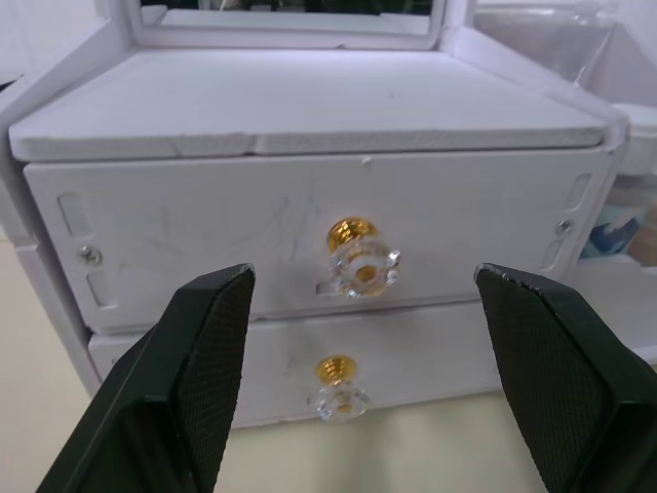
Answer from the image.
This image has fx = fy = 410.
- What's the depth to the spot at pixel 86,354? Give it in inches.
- 4.8 inches from the camera.
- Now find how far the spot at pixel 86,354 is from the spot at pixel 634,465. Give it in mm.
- Just about 134 millimetres.
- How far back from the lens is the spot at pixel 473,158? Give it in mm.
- I'd estimate 102 millimetres.
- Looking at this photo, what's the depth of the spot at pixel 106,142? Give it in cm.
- That's 8.7 centimetres.
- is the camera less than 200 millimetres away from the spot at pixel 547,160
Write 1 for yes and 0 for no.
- 1
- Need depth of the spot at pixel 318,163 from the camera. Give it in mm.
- It's roughly 95 millimetres from the lens.
